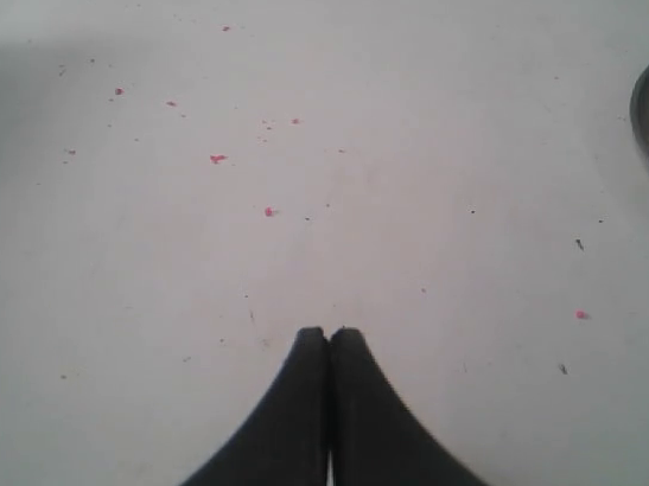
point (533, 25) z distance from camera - 17.6 inches
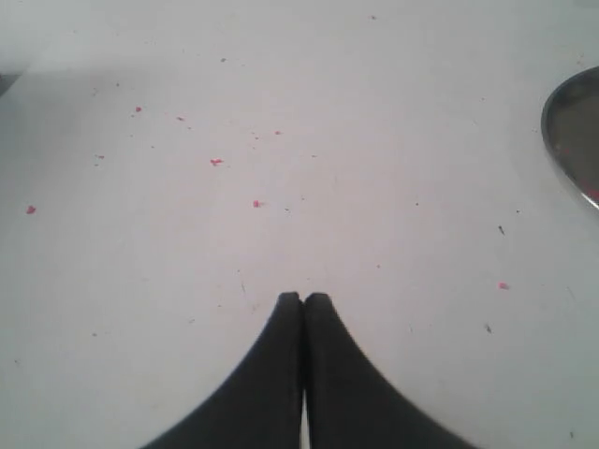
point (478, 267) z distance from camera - 10.7 inches
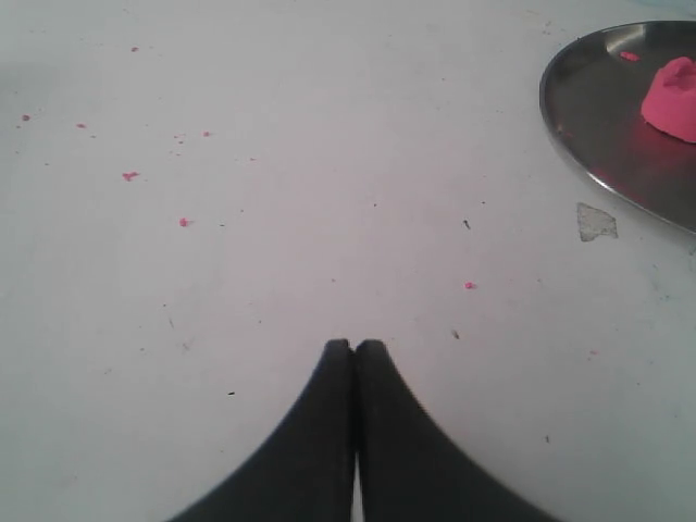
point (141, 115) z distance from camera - 15.3 inches
